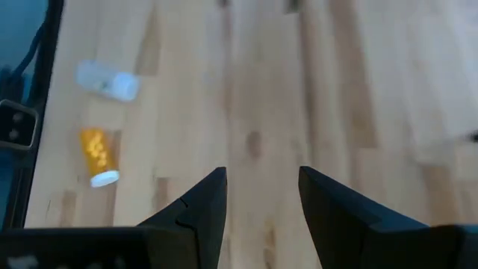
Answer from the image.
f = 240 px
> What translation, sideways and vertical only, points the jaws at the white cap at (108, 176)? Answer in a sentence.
15.4 centimetres to the left and 7.5 centimetres down should do it.
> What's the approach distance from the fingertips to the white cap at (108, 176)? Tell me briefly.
12.7 centimetres in the pointing direction.
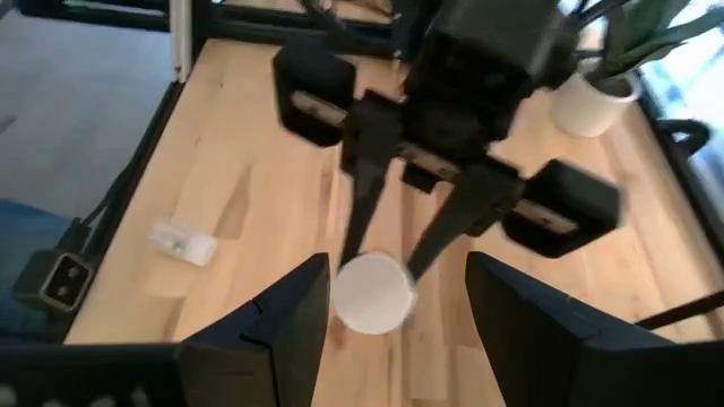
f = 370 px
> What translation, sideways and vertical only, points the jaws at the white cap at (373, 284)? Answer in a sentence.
0.9 centimetres to the left and 1.5 centimetres down should do it.
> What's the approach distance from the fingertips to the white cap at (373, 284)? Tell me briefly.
1.4 centimetres in the pointing direction.
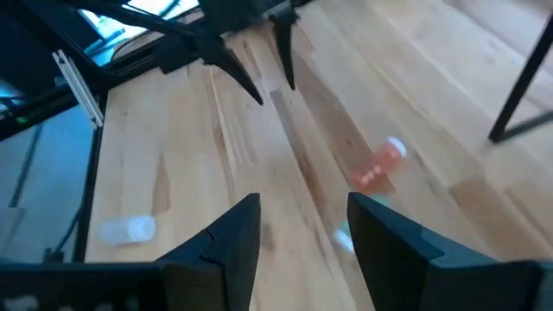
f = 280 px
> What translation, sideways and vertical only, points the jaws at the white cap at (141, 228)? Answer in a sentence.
18.6 centimetres to the left and 14.9 centimetres down should do it.
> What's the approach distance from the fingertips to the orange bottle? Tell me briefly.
20.8 centimetres in the pointing direction.
